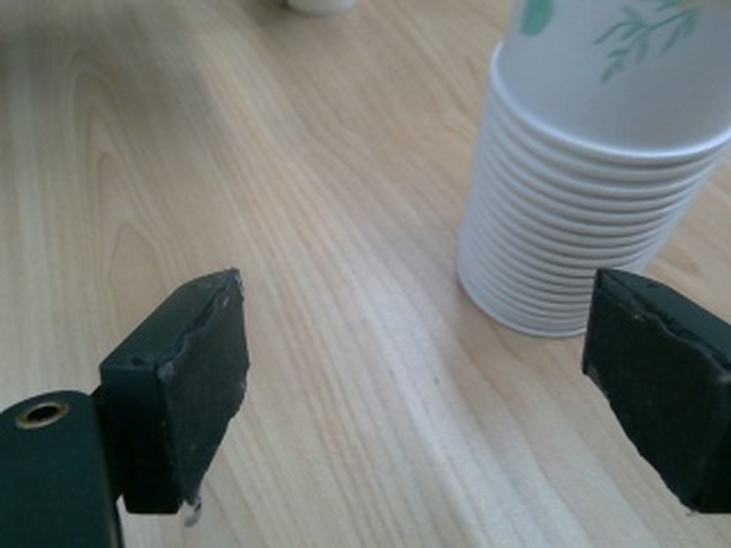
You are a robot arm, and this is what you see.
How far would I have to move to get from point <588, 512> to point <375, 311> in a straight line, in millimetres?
The direct distance between point <588, 512> and point <375, 311> works out to 105mm.

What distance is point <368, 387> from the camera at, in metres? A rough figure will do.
In camera coordinates, point <368, 387> has a depth of 0.19m.

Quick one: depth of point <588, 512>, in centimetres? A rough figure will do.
The distance between the lens and point <588, 512> is 16cm.

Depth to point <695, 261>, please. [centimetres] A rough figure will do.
The depth of point <695, 261> is 22cm.

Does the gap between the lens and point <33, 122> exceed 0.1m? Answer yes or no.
Yes.

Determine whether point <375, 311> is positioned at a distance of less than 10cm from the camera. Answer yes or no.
No.

